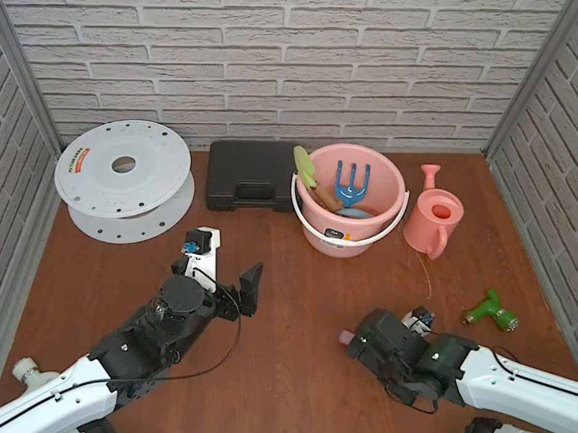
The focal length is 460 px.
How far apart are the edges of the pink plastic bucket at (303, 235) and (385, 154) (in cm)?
24.7
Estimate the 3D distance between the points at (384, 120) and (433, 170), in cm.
22.0
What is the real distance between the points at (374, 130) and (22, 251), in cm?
93.3
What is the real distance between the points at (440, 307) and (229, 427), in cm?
49.3
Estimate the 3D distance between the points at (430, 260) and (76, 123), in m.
0.94
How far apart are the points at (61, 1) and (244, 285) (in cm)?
71.5
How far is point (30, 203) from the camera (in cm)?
114.1
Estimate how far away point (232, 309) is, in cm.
67.0
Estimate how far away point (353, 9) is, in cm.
95.7
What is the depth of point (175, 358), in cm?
60.8
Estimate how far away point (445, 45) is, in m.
1.02
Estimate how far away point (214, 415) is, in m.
0.82
